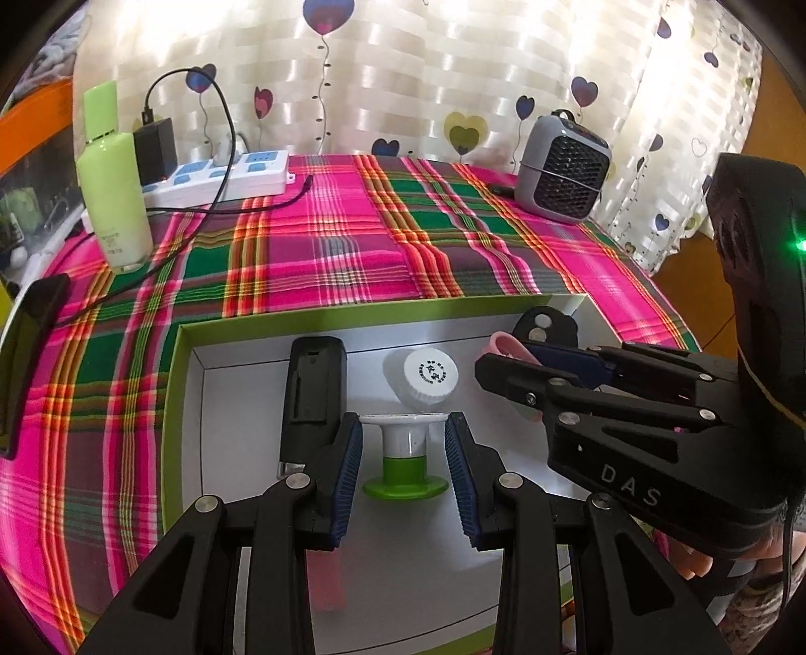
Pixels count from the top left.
What depth would a depth sensor at the camera report for the black remote located at x=315, y=388?
=> 123 mm or so.
Tell me how far into the scene the small spool located at x=406, y=456 sits, measured from the camera.
=> 104 mm or so.
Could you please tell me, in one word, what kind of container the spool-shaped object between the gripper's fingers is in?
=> Box
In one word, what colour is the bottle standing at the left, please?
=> Green
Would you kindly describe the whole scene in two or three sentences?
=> A black gripper reaches over an open, shallow box holding several small items, including a spool-shaped object, a white cap and a black item. The box rests on a colourful plaid cloth, with a bottle, a power strip and a grey device with a dark grille behind it. Pale curtains with heart-shaped balloon designs hang in the background.
Checking: how far is the grey fan heater located at x=562, y=169 from my camera right now?
=> The grey fan heater located at x=562, y=169 sits about 279 mm away.
